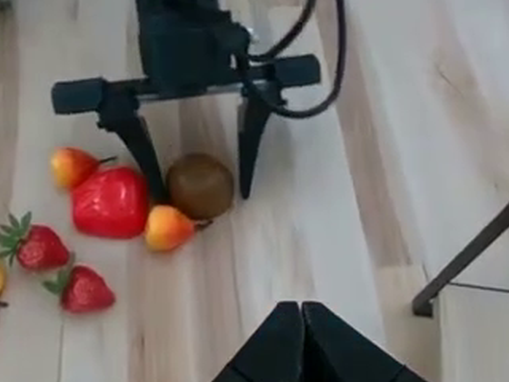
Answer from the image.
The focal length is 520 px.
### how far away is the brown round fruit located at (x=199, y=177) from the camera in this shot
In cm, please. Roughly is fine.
37 cm

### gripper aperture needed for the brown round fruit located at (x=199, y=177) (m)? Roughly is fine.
0.05 m

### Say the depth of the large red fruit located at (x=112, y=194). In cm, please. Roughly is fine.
37 cm

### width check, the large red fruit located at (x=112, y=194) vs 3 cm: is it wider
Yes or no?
Yes

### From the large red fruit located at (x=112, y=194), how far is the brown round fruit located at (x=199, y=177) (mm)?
64 mm

